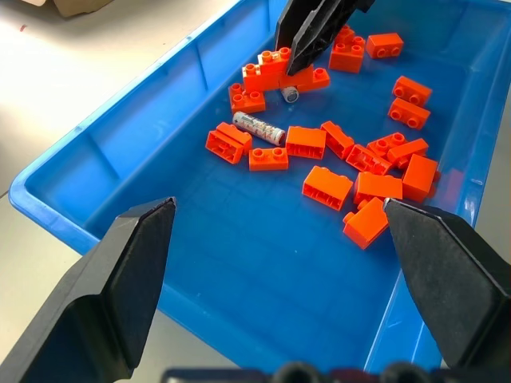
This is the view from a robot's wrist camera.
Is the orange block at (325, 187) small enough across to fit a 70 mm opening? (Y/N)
Y

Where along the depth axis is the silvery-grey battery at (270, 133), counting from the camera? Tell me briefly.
In this image, the depth of the silvery-grey battery at (270, 133) is roughly 246 mm.

